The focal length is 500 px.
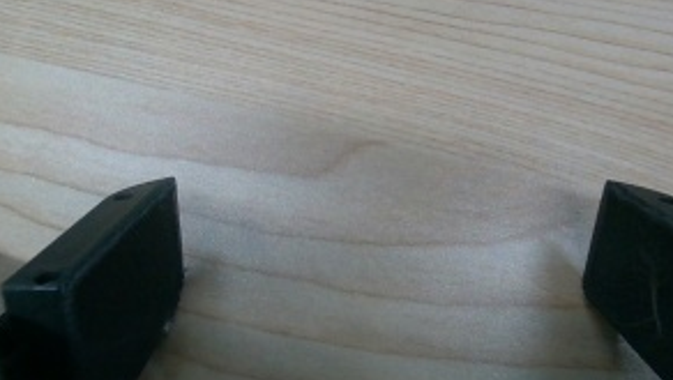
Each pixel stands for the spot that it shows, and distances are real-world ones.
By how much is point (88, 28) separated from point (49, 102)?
0.025 metres

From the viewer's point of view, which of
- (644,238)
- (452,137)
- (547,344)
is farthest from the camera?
(452,137)

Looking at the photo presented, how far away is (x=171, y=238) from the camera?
8.4cm

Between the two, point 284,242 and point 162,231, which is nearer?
point 162,231

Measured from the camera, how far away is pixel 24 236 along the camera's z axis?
0.106m

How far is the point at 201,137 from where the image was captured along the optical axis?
0.383 ft

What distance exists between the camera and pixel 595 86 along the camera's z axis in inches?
4.86

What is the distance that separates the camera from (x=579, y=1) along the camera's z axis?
0.449ft

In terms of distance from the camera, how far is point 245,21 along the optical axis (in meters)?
0.133

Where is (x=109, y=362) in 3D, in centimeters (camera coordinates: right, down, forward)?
(-3.1, 2.3, 6.8)

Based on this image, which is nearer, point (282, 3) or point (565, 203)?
point (565, 203)

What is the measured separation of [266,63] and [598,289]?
0.296 ft

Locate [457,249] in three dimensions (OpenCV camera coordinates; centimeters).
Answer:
(2.5, 1.2, 10.4)

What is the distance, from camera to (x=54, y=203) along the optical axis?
109 millimetres

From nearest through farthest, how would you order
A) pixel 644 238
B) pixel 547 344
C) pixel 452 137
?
pixel 644 238 < pixel 547 344 < pixel 452 137

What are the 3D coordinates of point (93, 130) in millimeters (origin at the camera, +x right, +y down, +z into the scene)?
(-58, -14, 118)

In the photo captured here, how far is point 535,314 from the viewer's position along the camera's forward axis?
98 millimetres

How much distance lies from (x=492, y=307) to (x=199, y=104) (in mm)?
80

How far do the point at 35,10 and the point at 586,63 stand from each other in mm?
147

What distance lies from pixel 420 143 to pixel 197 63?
2.36 inches

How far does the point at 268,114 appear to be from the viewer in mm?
119

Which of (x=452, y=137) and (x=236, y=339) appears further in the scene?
(x=452, y=137)

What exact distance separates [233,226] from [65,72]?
63mm
